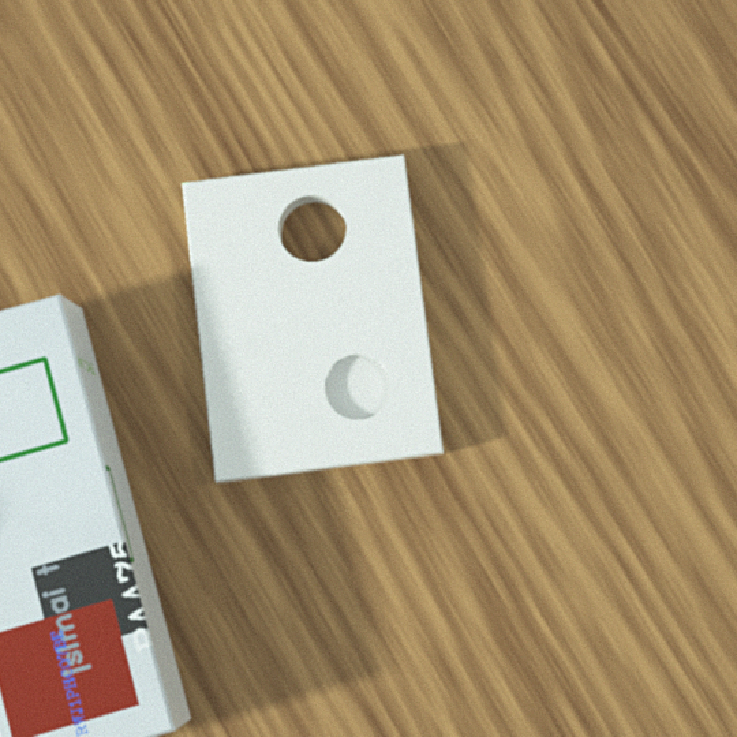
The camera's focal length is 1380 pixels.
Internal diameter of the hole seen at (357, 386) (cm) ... 1.9
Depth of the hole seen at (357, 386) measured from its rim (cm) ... 0.3
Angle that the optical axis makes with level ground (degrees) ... 83
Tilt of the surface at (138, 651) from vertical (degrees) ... 90
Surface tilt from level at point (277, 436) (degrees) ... 0
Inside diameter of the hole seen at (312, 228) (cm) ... 2.0
